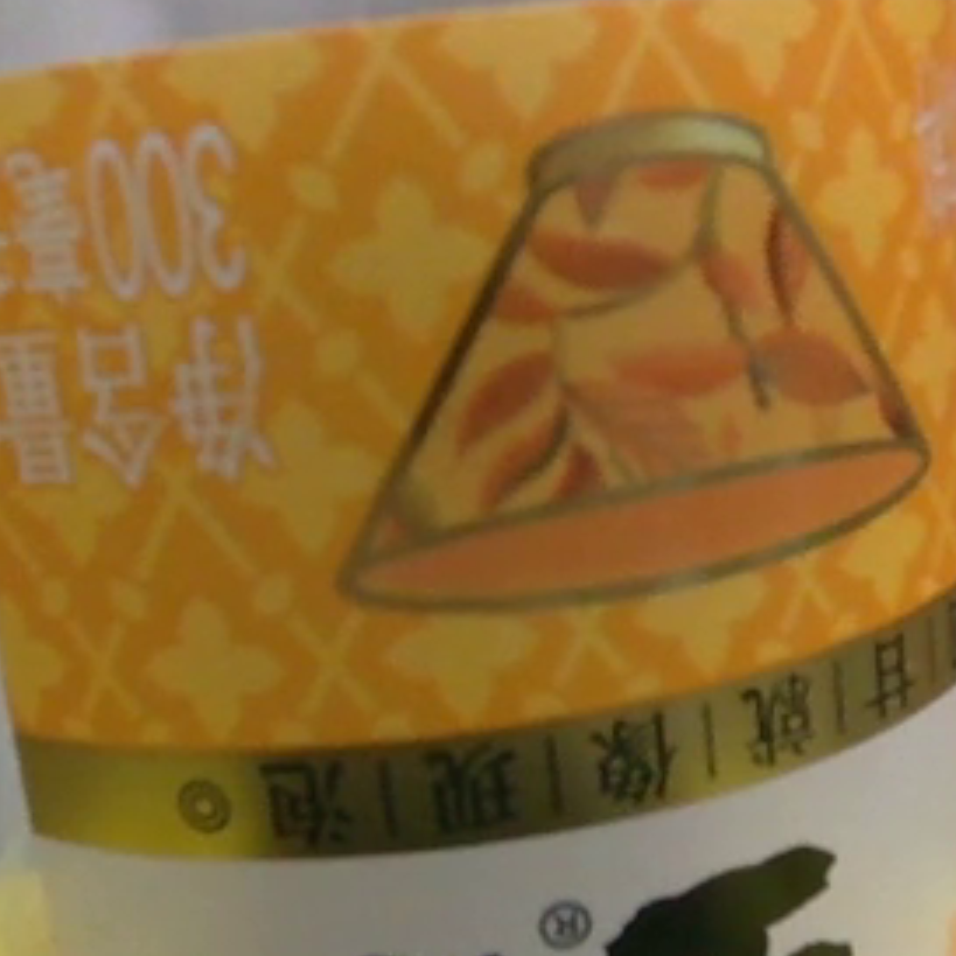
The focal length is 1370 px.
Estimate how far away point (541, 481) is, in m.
0.05
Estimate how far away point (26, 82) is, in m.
0.05
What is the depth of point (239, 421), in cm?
5.0
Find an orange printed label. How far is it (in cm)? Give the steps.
Location: (432, 376)
Edge pixels: (431, 20), (528, 721)
Size in the image = sqrt((528 - 431)^2 + (721 - 20)^2) = 708 px
True size: about 2.5 cm
Distance from the camera = focal length * true size / size in the image = 1370 * 2.5 / 708 = 4.8 cm
